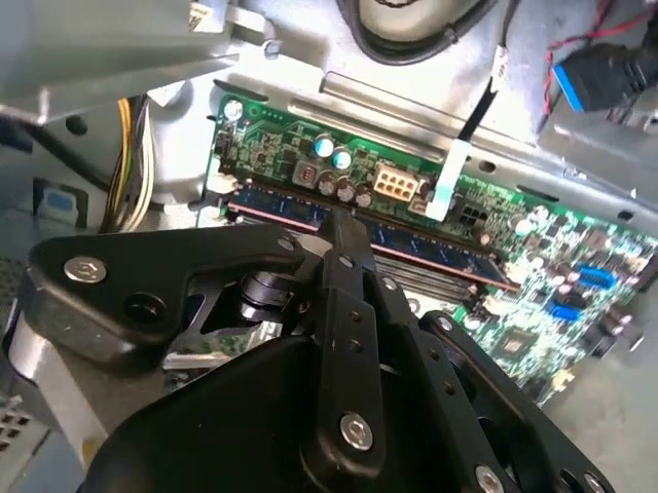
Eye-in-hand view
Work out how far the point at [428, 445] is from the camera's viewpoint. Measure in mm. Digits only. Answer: 71
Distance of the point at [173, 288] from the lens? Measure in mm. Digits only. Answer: 76
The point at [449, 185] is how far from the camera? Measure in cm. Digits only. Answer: 17.9
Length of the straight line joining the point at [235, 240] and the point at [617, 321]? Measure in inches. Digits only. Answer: 9.0
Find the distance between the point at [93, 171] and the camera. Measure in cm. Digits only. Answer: 20.1
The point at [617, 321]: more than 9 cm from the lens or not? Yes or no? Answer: yes
